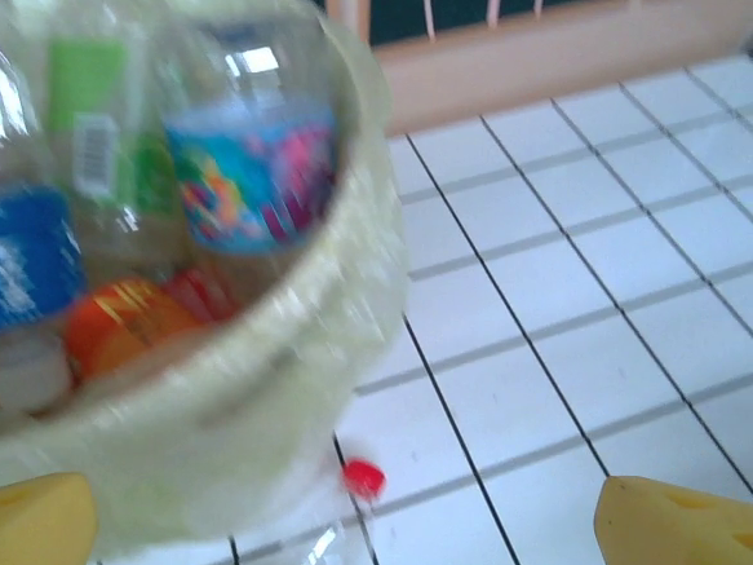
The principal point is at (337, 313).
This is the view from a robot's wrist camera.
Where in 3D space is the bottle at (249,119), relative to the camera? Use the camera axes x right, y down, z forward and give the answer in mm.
(-33, -74, 194)

